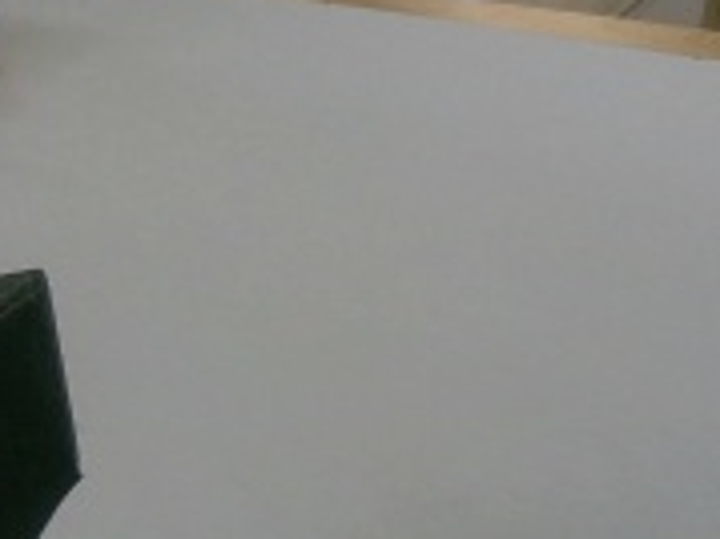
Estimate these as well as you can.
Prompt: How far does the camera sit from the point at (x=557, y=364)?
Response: 22.6 centimeters.

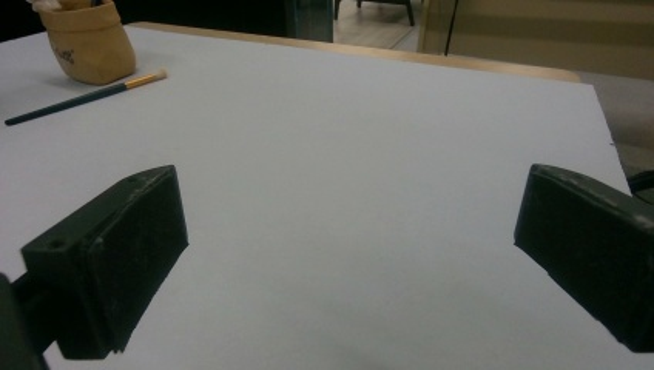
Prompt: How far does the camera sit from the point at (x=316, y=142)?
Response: 27.3 centimeters.

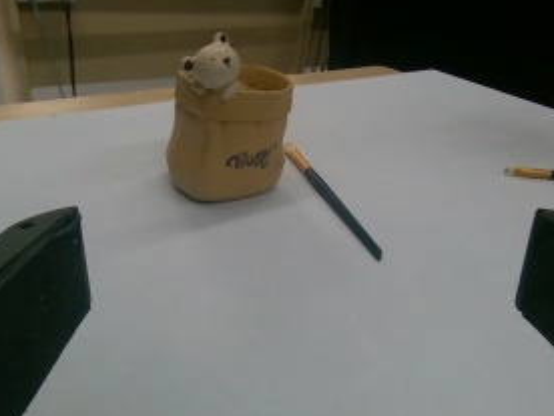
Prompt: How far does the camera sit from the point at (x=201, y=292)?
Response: 22.1 centimeters.

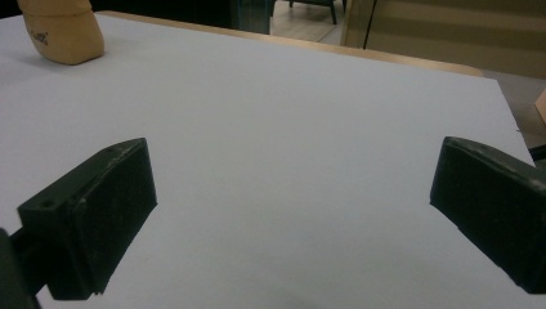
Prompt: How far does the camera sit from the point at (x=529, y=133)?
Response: 143.9 centimeters.

